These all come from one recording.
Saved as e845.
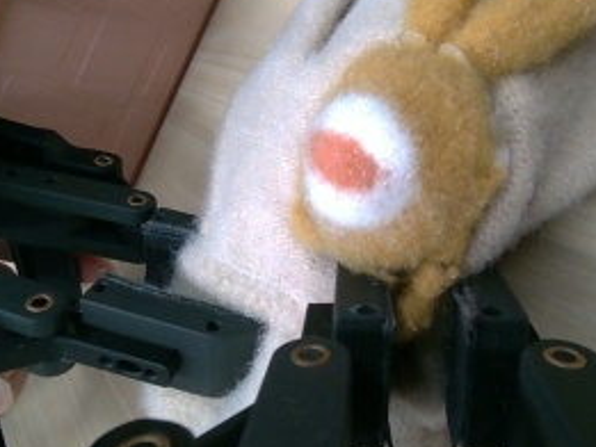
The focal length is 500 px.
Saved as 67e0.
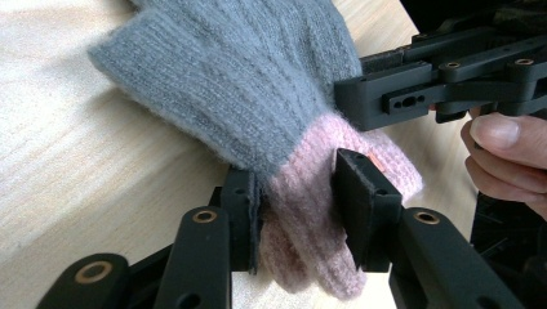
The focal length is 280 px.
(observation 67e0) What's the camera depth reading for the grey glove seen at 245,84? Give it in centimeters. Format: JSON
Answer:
{"value_cm": 8.2}
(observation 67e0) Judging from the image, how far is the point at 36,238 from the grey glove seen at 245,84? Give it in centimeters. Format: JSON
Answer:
{"value_cm": 7.3}
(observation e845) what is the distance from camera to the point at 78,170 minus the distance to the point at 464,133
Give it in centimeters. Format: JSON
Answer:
{"value_cm": 8.4}
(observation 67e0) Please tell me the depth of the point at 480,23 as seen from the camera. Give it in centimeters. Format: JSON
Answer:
{"value_cm": 15.4}
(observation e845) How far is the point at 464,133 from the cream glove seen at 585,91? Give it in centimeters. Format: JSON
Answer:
{"value_cm": 2.2}
